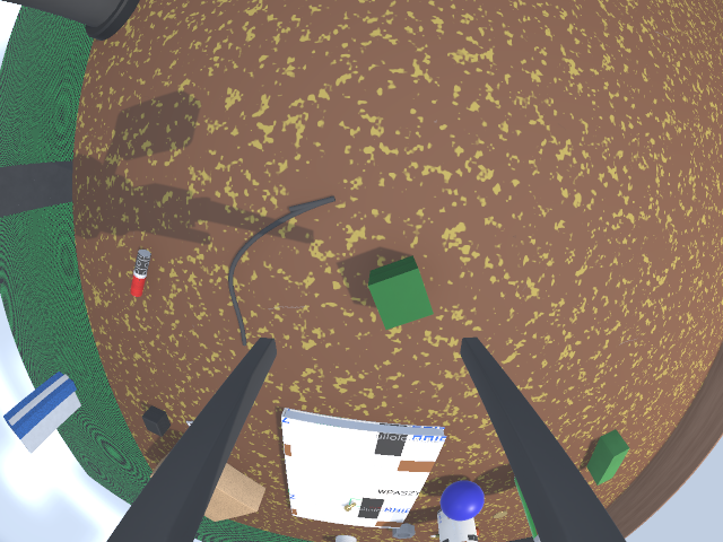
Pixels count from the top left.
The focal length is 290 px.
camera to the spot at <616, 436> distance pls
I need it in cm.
Approximately 25.4 cm
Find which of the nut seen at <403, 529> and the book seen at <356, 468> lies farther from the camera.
The nut
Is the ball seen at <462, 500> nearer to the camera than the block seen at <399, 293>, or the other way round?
The block
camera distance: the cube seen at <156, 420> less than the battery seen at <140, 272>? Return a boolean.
False
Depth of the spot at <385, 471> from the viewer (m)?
Approximately 0.275 m
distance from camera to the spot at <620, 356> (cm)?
Approximately 23.1 cm
